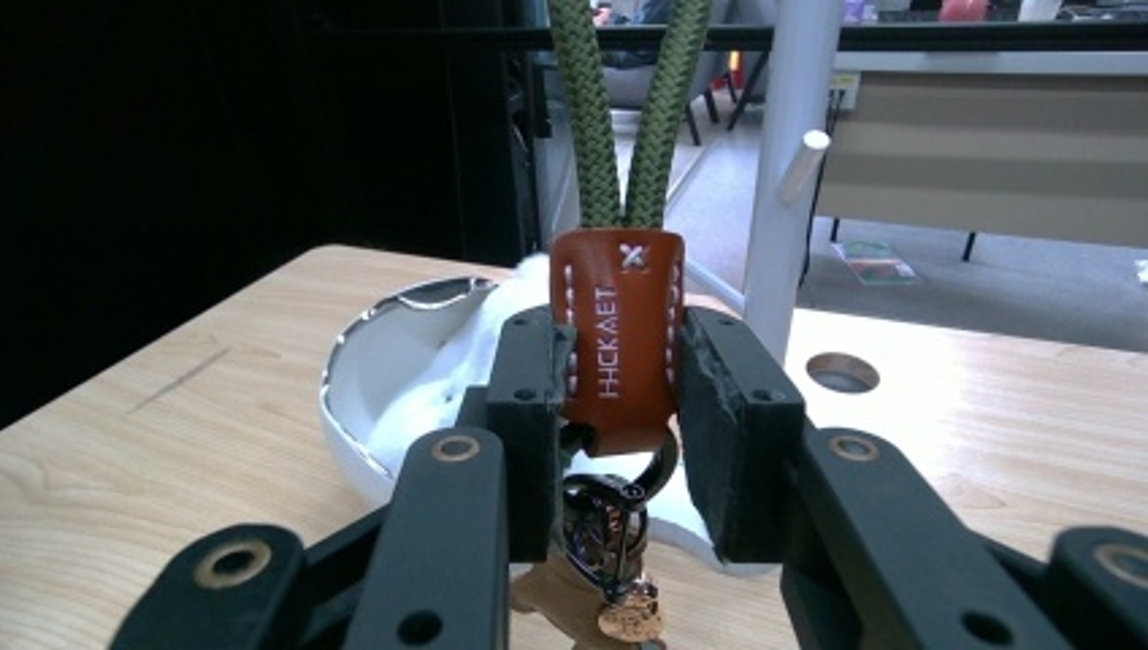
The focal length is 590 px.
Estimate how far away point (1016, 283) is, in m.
1.777
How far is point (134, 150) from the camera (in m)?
1.058
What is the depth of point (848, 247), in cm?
202.6
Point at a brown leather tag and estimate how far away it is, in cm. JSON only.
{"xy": [615, 264], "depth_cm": 9.1}
